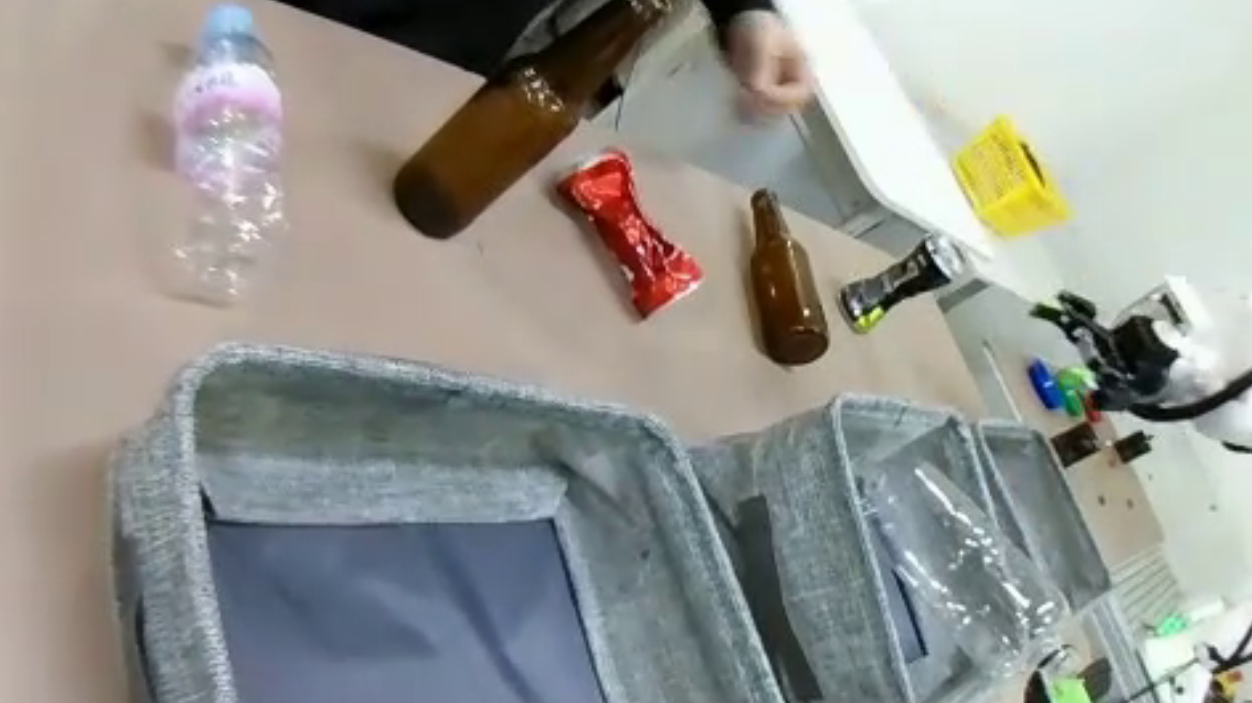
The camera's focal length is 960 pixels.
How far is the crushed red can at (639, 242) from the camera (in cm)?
68.1
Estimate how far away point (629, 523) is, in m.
0.510
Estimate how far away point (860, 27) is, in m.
1.984
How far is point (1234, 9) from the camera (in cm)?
249.3
